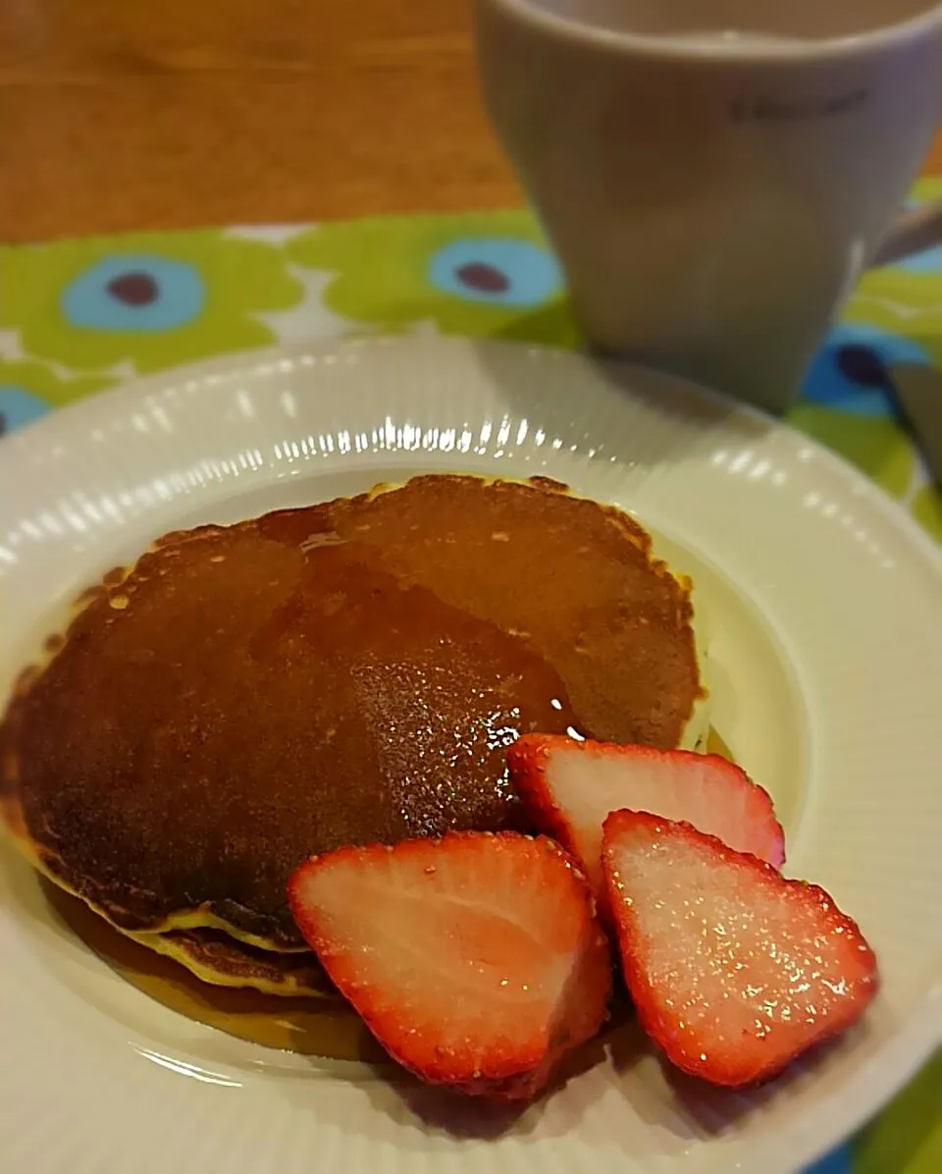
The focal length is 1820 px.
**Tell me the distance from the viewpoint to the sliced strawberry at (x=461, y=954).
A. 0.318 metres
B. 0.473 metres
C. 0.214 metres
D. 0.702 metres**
C. 0.214 metres

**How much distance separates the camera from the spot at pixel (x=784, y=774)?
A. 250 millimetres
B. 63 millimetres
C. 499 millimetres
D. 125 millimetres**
A. 250 millimetres

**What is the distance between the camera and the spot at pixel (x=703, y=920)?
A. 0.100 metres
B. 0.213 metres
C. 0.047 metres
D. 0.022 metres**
B. 0.213 metres

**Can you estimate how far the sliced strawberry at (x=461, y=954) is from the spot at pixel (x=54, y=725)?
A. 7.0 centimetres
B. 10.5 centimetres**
A. 7.0 centimetres

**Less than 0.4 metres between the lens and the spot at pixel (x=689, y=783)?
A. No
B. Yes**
B. Yes

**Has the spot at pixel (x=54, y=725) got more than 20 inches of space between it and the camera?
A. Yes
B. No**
B. No

